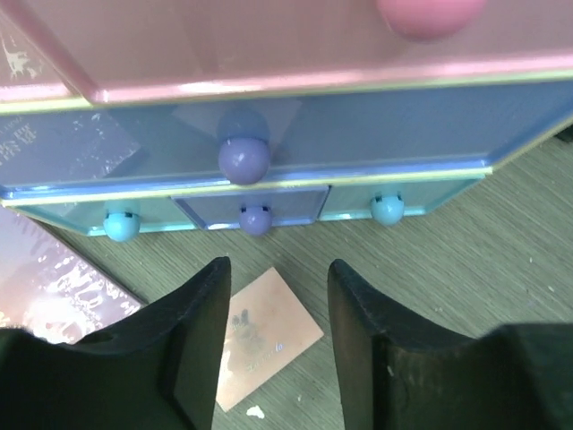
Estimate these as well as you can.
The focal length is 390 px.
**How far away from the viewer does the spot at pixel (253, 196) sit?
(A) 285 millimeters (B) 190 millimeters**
B

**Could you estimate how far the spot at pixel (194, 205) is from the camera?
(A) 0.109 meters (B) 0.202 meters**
B

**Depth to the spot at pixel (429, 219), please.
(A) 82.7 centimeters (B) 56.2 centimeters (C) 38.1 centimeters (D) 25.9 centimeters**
D

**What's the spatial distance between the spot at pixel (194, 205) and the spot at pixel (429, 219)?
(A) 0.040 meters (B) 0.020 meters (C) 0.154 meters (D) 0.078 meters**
C

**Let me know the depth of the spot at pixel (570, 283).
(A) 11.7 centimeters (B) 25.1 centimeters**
B

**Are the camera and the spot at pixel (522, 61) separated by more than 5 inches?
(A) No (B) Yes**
A

